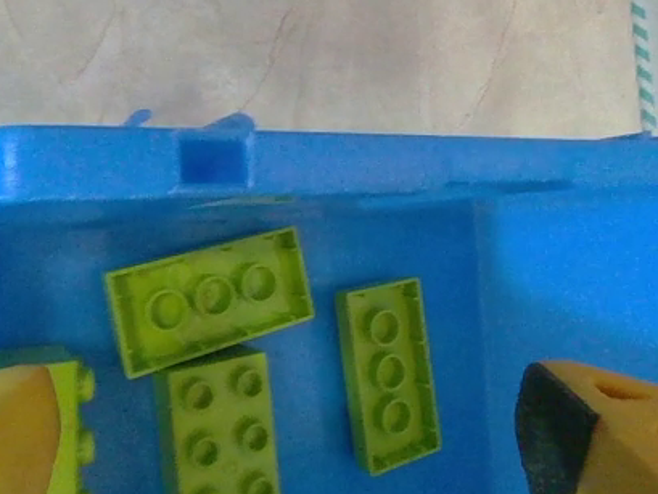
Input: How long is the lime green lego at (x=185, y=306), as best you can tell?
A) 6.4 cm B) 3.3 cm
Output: A
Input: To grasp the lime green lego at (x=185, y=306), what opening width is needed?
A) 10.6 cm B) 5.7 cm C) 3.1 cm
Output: C
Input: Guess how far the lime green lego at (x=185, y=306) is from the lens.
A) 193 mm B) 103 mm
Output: A
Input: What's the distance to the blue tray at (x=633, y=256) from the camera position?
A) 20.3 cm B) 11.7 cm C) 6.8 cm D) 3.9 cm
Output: A
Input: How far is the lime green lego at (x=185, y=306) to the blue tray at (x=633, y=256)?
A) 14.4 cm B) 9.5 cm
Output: A
